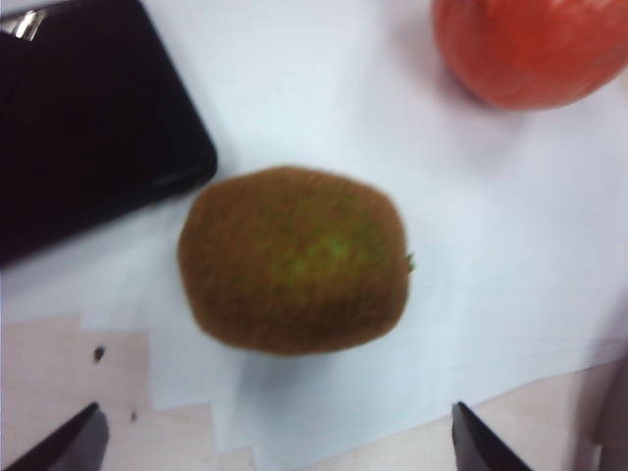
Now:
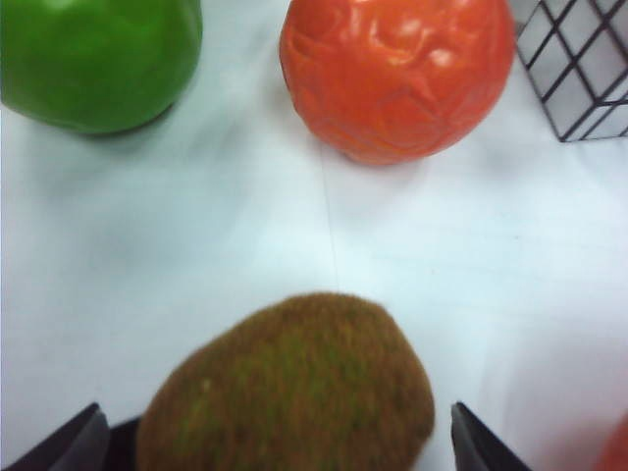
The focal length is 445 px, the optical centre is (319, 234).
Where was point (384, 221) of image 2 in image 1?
out of view
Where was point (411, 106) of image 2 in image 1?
out of view
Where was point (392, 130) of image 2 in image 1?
out of view
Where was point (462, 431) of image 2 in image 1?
on the gripper
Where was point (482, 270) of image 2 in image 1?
out of view
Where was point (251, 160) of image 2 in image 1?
out of view
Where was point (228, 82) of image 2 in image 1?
out of view
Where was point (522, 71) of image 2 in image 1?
out of view
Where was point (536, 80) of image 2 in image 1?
out of view
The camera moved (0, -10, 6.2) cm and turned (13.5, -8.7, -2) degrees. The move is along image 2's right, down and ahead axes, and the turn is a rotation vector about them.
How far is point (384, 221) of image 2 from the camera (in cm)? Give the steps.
Match in image 1: out of view, so can't triangulate
Depth by eye ≈ 17.1 cm
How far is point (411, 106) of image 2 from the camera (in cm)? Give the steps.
Match in image 1: out of view, so can't triangulate
Depth by eye ≈ 13.0 cm
